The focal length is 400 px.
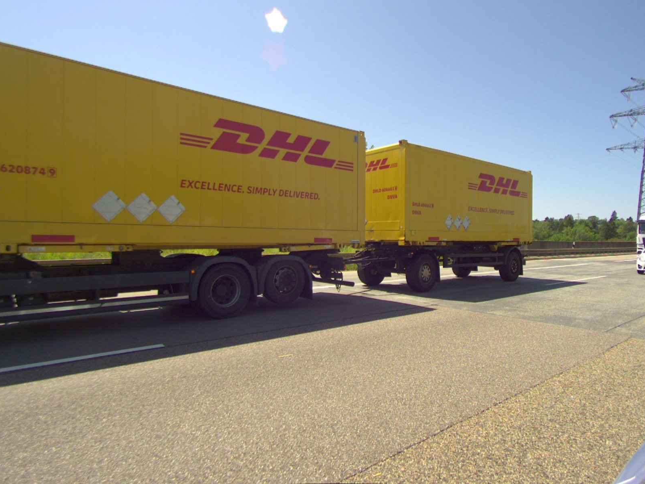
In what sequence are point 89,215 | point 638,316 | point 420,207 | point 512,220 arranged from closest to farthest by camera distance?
point 89,215, point 638,316, point 420,207, point 512,220

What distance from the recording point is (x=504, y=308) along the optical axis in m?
8.47

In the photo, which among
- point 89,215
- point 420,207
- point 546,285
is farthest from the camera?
point 546,285

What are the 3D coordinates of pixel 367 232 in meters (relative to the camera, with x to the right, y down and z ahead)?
(1.11, -0.21, 9.66)

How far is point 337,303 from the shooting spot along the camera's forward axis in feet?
30.0

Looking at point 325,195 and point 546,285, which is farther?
point 546,285

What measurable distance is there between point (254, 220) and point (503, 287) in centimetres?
833

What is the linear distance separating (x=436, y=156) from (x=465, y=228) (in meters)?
2.43

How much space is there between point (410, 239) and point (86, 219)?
746 centimetres

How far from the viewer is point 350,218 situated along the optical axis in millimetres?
9380

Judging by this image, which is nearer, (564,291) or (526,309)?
(526,309)

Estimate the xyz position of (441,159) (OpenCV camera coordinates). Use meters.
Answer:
(3.44, -2.30, 11.43)

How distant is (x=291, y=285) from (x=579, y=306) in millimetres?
6407

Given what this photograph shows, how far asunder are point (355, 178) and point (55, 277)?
610cm

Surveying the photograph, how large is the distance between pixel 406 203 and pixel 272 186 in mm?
4135

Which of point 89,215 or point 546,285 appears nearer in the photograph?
point 89,215

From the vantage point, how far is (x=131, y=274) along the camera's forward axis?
7.06 m

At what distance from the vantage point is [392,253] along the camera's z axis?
1152cm

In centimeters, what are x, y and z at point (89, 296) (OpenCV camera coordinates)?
(-437, 98, 775)

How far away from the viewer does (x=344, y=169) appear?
9213 mm

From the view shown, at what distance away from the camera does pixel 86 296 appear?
7731mm

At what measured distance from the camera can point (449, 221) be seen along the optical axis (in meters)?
11.7

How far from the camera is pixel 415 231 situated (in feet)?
35.5
